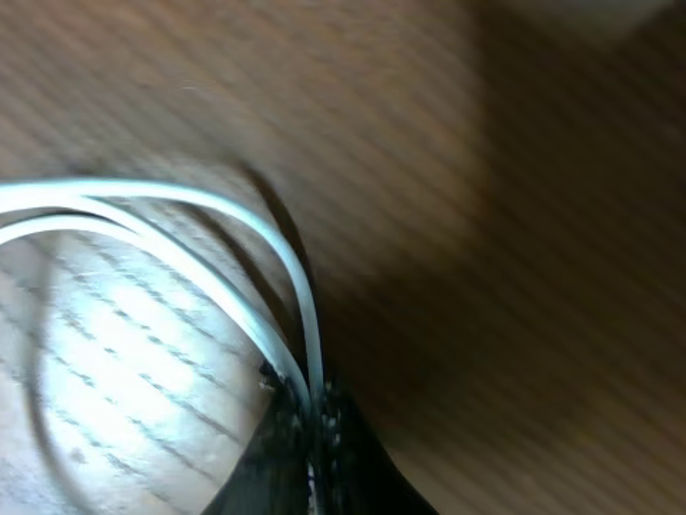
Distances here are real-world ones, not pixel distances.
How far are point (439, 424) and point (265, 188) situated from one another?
0.206 feet

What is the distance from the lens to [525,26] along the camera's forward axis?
0.292 feet

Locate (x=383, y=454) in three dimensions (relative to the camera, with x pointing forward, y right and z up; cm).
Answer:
(6.7, 0.6, -2.8)

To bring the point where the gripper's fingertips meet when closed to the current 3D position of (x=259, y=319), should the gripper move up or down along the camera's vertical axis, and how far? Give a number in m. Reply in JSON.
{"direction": "up", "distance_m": 0.022}

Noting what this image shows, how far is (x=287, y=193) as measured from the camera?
0.09m

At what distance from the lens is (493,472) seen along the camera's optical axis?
0.347ft

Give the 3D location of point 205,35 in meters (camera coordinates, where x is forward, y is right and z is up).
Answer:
(0.085, -0.026, 0.042)

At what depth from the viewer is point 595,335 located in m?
0.10

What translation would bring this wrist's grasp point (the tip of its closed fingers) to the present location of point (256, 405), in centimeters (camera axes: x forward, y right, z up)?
(0.5, -1.0, 0.2)

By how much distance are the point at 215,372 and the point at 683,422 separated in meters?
0.10

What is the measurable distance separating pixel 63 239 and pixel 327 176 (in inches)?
2.17

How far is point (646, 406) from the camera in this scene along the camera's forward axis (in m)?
0.10

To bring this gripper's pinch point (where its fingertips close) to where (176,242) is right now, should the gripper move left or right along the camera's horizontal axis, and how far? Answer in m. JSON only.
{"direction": "left", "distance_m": 0.025}

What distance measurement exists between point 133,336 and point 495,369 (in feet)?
0.25

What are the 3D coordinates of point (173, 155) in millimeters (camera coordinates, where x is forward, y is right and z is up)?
(89, -34, 20)

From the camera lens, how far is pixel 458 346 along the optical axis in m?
0.10

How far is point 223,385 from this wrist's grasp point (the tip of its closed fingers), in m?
0.02

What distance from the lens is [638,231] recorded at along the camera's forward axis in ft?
0.32

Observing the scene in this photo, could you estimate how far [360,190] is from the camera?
93 mm

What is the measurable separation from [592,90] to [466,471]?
8.3 cm

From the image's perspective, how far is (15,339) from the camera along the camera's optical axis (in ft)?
0.30
